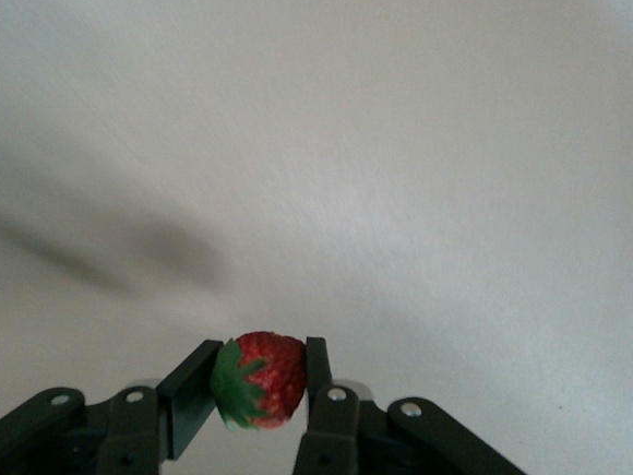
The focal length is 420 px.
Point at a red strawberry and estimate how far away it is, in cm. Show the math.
Position in the image: (258, 377)
Endpoints: (257, 332), (257, 427)
Apparent size = 427 - 332 = 95 px
Real size ≈ 2.9 cm
Distance = focal length * real size / apparent size = 420 * 2.9 / 95 = 12.8 cm
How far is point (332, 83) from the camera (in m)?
0.218
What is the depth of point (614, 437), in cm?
32.8
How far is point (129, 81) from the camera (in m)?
0.195
